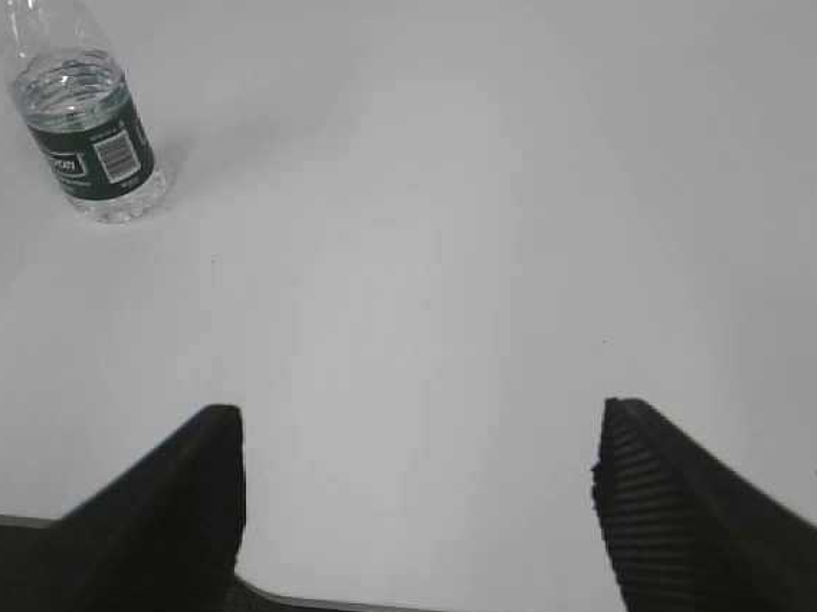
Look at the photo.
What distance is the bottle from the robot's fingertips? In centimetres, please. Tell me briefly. 33.8 cm from the fingertips.
